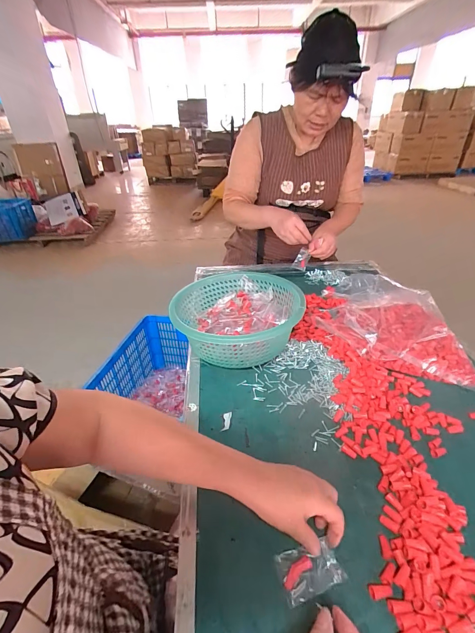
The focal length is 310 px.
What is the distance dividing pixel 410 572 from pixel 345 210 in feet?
3.39

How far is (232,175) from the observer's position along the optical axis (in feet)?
3.63

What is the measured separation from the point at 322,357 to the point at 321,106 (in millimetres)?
728

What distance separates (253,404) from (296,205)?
801 millimetres

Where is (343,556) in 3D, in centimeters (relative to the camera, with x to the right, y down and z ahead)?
(12.5, 28.2, 36.2)

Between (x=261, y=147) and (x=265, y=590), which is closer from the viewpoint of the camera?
(x=265, y=590)

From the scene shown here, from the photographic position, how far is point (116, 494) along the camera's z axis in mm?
1190

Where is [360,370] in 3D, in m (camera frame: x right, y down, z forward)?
(0.239, 0.105, 0.595)

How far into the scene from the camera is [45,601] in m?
0.19

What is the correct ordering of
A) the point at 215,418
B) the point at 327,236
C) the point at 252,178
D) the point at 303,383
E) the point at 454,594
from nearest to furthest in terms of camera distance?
1. the point at 454,594
2. the point at 215,418
3. the point at 303,383
4. the point at 327,236
5. the point at 252,178

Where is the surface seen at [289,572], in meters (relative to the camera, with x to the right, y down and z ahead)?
(0.058, 0.287, 0.343)

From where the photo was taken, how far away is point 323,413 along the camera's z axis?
1.747ft

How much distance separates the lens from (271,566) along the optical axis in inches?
13.79

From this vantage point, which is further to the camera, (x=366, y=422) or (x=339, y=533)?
(x=366, y=422)

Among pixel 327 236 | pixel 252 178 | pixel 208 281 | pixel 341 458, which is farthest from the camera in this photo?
pixel 252 178

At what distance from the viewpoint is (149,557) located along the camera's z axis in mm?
439

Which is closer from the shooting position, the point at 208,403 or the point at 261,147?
the point at 208,403

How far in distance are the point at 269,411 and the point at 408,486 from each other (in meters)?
0.22

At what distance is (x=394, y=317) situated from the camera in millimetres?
733

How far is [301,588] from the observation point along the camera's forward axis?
332mm

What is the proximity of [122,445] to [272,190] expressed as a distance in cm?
96.8

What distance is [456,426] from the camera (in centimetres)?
50.2

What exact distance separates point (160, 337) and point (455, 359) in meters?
1.39
